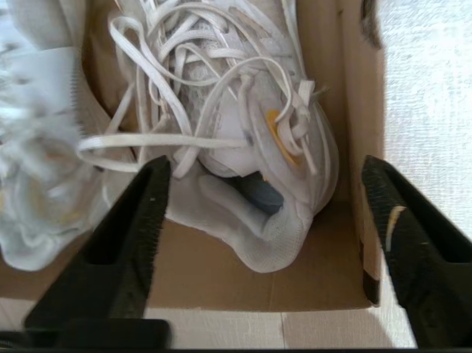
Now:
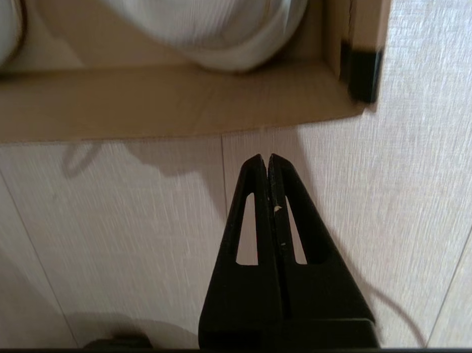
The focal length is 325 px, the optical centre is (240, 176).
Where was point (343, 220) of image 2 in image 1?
[377, 309]
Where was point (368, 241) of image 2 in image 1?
[400, 325]
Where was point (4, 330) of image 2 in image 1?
out of view
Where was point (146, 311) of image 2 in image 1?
out of view
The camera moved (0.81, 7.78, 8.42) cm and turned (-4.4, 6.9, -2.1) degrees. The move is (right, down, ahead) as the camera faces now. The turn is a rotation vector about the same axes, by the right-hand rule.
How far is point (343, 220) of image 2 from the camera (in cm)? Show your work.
In image 1: (377, 309)
Lens distortion: small
Corrected for the turn = (377, 309) rotated by (4.4, -6.9, 2.1) degrees = (326, 280)
Shift in y = 280 - 220 = 60 px
Pixels from centre = 280 - 176 = 104 px
Depth = (focal length * move down - pixels from centre * move ahead) / shift = (325 * 7.78 - 104 * 8.42) / 60 = (2528.5 - 875.68) / 60 = 1652.82 / 60 = 27.5 cm
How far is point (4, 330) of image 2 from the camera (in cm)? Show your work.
In image 1: out of view, so can't triangulate
Depth: about 41.2 cm
